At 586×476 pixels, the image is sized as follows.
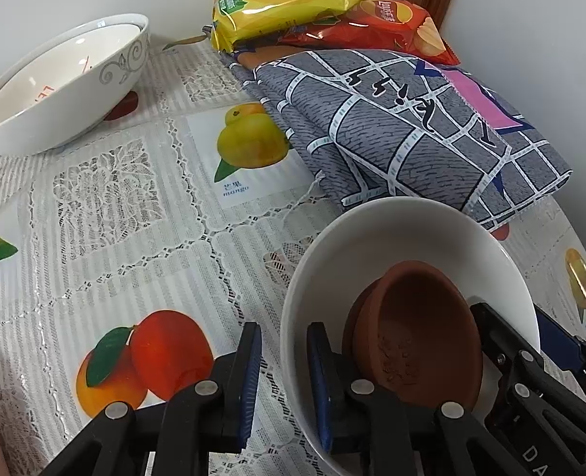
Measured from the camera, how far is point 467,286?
0.13m

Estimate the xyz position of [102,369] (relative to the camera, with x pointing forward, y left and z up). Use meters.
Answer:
(0.122, 0.102, -0.069)

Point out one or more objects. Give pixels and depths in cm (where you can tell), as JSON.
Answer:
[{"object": "folded grey checked cloth", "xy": [400, 128], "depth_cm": 14.1}, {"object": "large white patterned bowl", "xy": [64, 81]}, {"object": "small brown clay bowl", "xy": [424, 335], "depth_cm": 12.5}]

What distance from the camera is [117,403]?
6.2 centimetres

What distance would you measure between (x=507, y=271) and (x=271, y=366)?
126 millimetres

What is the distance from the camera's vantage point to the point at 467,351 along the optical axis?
110mm

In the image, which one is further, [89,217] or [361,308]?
[89,217]

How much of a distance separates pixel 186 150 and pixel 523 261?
0.916 feet

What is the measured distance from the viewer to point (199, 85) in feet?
0.80

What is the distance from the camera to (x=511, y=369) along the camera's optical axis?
8.8 centimetres

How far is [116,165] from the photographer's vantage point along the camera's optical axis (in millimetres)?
183

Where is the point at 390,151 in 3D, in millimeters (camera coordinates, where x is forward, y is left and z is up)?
(141, -50, 45)

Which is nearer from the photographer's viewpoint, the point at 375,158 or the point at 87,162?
the point at 375,158

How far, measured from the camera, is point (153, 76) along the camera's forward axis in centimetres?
25.1

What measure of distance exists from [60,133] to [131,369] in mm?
183

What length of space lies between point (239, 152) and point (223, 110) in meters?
0.05

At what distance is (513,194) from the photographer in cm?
19.8

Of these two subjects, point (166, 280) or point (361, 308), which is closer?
point (361, 308)
